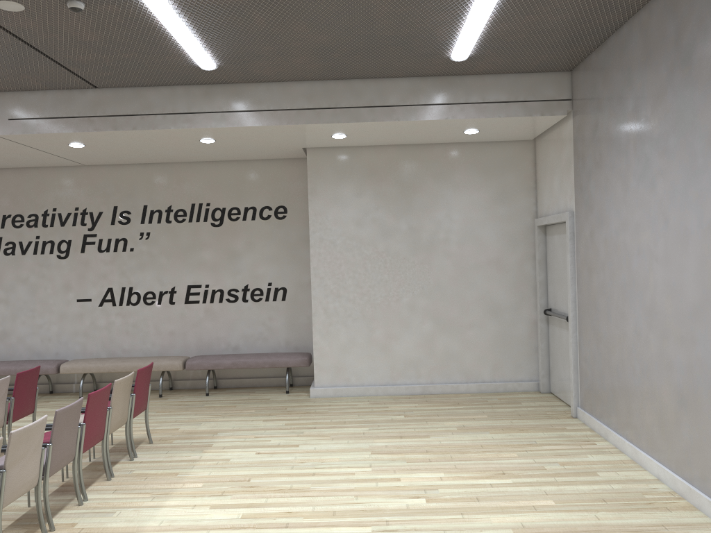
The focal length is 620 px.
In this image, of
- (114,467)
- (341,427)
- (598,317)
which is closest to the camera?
(114,467)

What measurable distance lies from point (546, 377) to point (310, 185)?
13.8 ft

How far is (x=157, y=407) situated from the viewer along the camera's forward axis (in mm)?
8338

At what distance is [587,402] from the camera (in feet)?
22.6

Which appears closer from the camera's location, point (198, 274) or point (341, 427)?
point (341, 427)

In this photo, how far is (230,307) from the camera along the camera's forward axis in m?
9.54

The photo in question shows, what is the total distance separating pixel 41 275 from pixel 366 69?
20.3 feet

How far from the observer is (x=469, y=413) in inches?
296

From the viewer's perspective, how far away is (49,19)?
5.09 metres

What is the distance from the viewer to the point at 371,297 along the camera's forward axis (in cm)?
866

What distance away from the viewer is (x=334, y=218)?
865 centimetres

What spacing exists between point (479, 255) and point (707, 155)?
4.39m

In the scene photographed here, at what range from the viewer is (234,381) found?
9.49m

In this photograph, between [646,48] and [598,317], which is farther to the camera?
[598,317]

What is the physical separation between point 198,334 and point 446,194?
171 inches

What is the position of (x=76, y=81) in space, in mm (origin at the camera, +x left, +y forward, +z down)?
(3095, 6835, -2060)

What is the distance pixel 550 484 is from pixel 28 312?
26.7ft

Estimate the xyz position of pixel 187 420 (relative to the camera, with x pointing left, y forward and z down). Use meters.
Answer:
(2.08, 7.62, 1.90)

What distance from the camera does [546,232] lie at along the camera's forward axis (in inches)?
330

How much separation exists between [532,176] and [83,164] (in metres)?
6.65

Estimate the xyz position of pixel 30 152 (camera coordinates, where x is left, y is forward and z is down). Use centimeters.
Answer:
(436, 827, -154)

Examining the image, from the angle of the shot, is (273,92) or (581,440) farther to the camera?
(273,92)

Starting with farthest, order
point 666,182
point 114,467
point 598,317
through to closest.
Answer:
1. point 598,317
2. point 114,467
3. point 666,182
